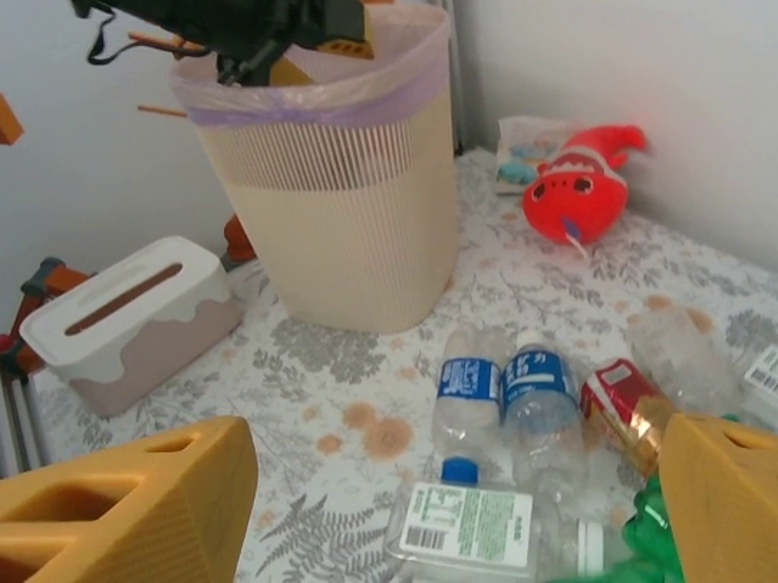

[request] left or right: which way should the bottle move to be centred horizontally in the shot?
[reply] left
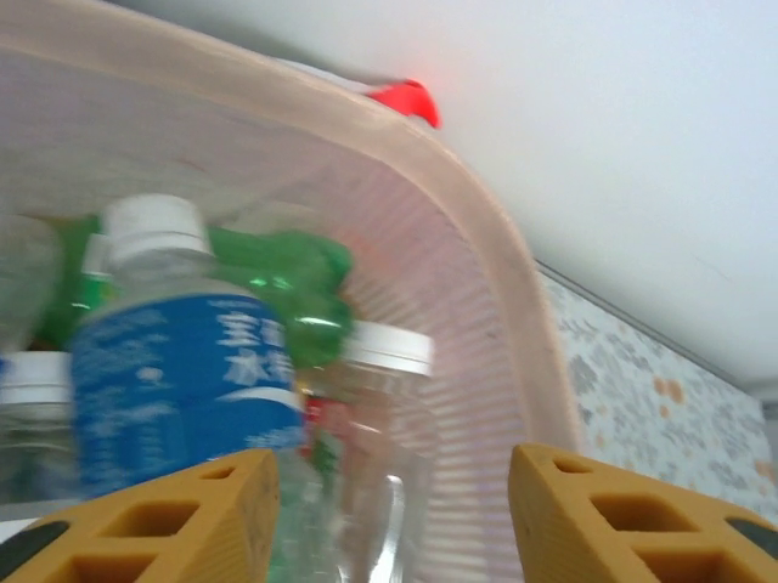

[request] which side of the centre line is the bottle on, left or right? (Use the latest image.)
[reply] left
